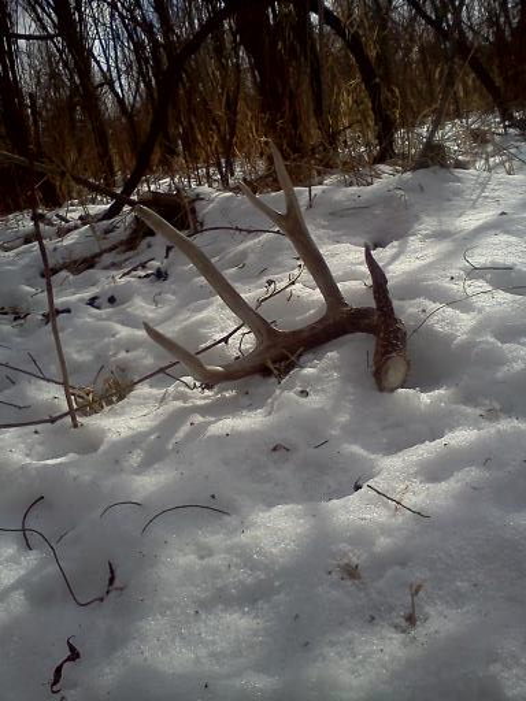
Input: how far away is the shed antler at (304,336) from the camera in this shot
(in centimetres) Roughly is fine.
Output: about 117 centimetres
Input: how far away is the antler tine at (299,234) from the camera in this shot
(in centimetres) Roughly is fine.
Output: about 118 centimetres
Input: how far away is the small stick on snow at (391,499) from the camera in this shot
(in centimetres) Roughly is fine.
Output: about 92 centimetres
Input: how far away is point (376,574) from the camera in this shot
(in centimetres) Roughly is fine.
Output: about 87 centimetres
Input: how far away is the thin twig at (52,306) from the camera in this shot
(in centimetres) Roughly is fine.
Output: about 112 centimetres
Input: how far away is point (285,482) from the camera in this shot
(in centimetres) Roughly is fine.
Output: about 99 centimetres
